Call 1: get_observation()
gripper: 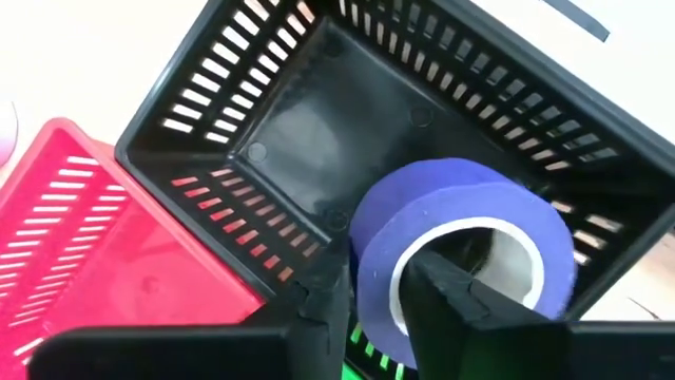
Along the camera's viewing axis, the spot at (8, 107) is 199 mm out.
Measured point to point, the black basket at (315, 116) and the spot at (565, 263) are 116 mm apart.
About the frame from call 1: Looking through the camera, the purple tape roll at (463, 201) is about 80 mm away.
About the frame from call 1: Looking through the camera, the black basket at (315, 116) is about 163 mm away.
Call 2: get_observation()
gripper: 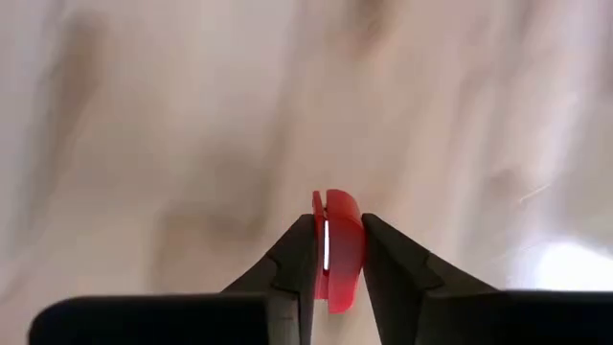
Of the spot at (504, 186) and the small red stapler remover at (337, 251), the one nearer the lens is the small red stapler remover at (337, 251).
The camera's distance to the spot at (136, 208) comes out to 125 mm.
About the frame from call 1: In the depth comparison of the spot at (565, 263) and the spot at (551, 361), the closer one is the spot at (551, 361).
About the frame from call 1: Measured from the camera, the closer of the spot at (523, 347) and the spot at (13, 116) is the spot at (523, 347).
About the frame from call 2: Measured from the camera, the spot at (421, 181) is 141 mm away.
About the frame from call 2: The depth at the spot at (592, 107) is 149 mm.
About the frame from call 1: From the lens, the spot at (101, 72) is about 188 mm away.
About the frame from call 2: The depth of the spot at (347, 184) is 136 mm.
